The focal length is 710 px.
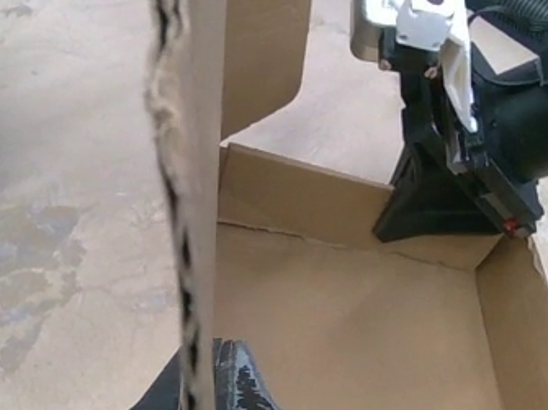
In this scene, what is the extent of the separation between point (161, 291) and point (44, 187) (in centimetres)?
10.2

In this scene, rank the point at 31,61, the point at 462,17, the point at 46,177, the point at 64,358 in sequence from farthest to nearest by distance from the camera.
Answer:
the point at 31,61, the point at 46,177, the point at 64,358, the point at 462,17

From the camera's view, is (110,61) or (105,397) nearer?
(105,397)

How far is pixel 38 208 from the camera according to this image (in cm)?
41.9

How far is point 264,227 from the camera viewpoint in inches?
17.65

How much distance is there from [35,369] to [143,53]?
285mm

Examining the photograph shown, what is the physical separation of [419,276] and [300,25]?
0.588 feet

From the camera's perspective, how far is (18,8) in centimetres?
54.9

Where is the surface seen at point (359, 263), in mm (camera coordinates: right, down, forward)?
(53, 38, 450)

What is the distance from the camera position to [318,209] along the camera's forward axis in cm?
43.8

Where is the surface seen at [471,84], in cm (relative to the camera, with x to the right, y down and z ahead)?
(9.3, -5.7, 33.9)

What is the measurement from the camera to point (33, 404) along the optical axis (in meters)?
0.335

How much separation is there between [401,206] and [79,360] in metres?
0.200

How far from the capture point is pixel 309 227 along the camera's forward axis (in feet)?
1.471

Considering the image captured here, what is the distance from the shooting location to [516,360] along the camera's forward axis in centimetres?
40.4

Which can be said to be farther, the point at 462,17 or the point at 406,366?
the point at 406,366

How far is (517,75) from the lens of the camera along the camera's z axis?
343 mm

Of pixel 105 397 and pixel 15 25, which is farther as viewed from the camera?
pixel 15 25

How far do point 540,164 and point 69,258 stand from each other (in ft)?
0.840

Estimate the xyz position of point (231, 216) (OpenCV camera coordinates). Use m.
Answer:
(-0.027, 0.007, 0.440)

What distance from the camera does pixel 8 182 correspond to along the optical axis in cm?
42.7

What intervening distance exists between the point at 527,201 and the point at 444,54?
10.1 centimetres

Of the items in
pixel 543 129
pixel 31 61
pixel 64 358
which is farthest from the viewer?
pixel 31 61
